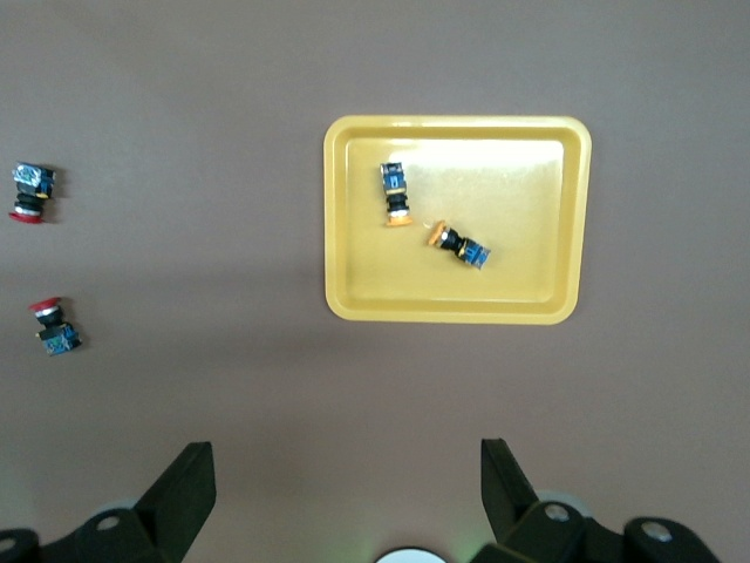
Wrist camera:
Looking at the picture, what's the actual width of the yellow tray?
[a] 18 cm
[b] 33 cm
[b]
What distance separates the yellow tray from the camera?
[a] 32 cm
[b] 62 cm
[b]
